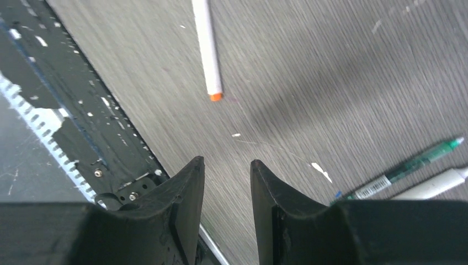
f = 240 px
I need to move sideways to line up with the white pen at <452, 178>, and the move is 18 cm right.
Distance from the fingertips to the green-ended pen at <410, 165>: 16 cm.
